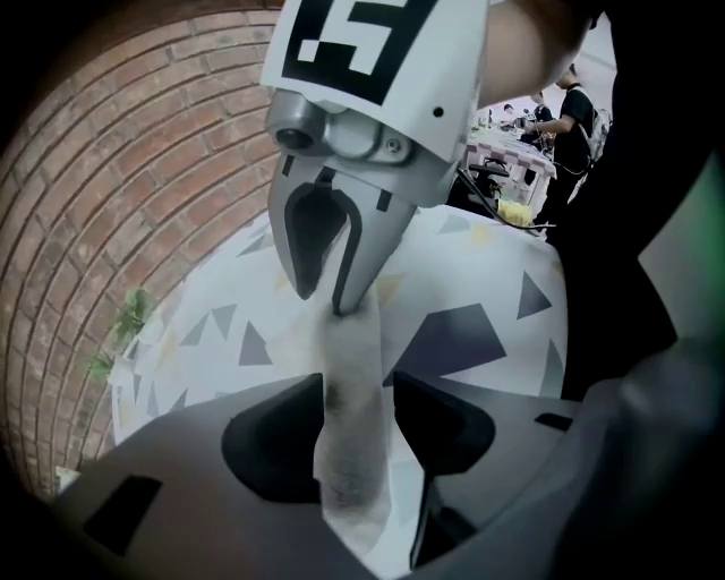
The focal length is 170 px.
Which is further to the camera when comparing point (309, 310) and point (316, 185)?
point (309, 310)

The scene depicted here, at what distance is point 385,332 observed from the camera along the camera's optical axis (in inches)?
6.22

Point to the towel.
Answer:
(351, 477)

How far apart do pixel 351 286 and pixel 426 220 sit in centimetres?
21.2

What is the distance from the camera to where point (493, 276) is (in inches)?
6.77

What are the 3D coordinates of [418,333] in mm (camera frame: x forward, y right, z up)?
(152, 55, -40)

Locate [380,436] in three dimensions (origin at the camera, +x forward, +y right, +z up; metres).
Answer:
(0.107, 0.016, -0.112)

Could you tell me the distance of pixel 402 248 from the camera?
22.4cm

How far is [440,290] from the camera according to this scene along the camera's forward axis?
0.574 feet

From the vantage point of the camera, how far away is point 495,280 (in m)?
0.17

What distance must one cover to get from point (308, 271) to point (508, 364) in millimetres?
194

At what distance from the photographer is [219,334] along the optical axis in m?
0.19

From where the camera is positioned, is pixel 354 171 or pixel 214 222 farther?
pixel 214 222

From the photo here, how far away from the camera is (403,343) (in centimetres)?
14.8

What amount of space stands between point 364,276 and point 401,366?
0.09 metres

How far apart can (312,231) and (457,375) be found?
0.17 meters

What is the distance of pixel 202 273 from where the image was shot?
287 mm

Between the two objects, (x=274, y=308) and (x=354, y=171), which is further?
(x=274, y=308)
